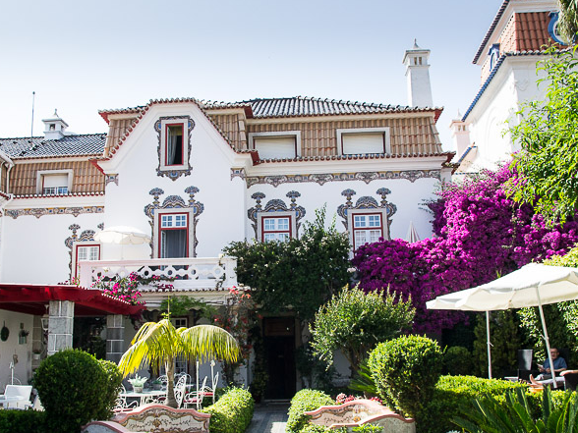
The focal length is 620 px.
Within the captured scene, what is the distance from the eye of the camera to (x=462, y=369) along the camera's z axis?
16.2 meters

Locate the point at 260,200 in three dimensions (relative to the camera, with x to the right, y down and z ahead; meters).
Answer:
(-0.96, -0.53, 21.02)

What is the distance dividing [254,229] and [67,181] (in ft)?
25.0

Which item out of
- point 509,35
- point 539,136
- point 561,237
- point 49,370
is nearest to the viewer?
point 49,370

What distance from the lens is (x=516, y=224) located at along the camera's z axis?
18061 millimetres

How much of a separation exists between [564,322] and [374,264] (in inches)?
239

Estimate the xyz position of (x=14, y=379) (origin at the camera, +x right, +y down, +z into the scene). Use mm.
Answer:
(-7418, 4406, 16273)

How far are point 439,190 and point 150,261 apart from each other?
9.61 m

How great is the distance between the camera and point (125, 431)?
8720 mm

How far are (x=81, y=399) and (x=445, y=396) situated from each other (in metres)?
5.39

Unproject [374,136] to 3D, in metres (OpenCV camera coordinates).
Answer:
(2.96, -2.78, 21.81)

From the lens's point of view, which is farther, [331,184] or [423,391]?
[331,184]

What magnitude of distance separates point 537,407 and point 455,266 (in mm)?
9731

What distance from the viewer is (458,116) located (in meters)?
28.3

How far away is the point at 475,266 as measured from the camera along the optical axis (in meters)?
18.2

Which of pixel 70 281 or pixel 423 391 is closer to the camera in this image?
pixel 423 391

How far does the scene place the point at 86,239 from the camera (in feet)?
71.2

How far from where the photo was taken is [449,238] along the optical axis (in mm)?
18710

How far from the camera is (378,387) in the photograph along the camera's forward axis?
31.6ft

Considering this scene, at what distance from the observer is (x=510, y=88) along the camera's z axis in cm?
1995

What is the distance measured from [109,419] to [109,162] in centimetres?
1304

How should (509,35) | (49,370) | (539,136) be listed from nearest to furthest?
(49,370) → (539,136) → (509,35)

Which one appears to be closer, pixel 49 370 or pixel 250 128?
pixel 49 370
